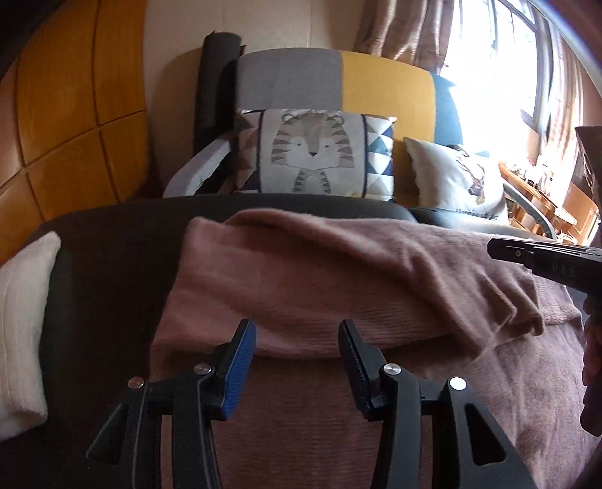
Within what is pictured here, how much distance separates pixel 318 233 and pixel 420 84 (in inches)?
35.53

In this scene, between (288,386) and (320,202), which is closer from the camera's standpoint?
(288,386)

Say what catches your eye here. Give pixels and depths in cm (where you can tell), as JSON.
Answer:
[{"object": "white cushion", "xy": [22, 331]}, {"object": "pink knit sweater", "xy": [301, 271], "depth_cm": 18.2}]

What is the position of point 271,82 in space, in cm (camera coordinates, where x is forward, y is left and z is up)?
(62.0, 8.5, 62.6)

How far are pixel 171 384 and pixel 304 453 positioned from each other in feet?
0.27

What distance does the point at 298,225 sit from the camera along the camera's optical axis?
19.4cm

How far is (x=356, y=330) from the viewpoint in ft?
0.33

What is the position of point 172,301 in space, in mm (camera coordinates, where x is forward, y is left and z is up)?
(159, 96, -30)

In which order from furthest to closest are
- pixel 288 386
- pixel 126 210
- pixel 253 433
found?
pixel 126 210 > pixel 288 386 > pixel 253 433

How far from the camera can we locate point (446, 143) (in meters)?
0.69

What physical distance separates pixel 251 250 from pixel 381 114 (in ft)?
2.52

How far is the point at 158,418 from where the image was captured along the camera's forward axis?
0.195 ft

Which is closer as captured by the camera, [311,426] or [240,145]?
[311,426]

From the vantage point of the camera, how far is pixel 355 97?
0.64 m

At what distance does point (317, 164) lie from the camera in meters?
0.64

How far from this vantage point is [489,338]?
120 millimetres

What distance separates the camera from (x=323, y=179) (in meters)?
0.66
